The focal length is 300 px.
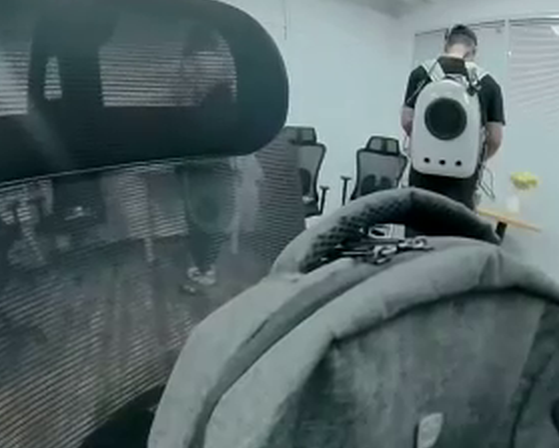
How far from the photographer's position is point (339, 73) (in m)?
3.271

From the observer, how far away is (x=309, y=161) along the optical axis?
3.121 metres

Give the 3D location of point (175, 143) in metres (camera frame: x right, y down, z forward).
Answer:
(-0.092, -0.078, 0.277)

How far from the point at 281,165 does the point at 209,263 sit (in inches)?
6.47

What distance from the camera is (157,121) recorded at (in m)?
0.259

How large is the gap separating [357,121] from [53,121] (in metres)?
3.528

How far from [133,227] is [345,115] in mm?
3425

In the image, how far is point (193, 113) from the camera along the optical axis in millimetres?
277

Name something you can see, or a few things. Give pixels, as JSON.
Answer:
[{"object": "bag", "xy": [423, 397]}]

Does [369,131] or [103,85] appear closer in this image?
[103,85]

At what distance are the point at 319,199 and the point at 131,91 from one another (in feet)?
9.489

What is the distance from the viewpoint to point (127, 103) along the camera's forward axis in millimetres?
237

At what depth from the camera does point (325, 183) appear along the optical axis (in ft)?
11.312

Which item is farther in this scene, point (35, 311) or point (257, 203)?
point (257, 203)

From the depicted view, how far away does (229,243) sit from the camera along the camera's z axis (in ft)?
1.090

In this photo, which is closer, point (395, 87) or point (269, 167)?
point (269, 167)

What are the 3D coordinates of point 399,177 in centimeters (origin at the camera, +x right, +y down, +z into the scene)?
(121.0, -51.0, 319.2)

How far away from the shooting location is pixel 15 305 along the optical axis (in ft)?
0.540
